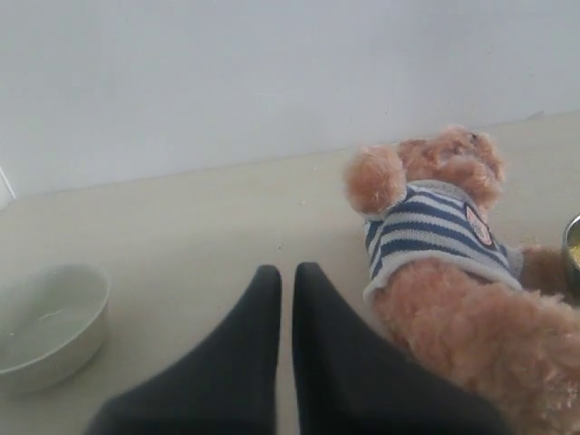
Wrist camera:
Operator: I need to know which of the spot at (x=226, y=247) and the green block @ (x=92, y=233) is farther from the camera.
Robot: not in this picture
Operator: What's the camera's distance to the spot at (x=126, y=382)? No need to be exact.
Robot: 368 mm
Operator: Point to a bear.
Robot: (x=435, y=236)
Operator: Give a pixel on the pale ceramic bowl, and its distance along the optical axis in millimeters.
Robot: (x=45, y=321), 433 mm
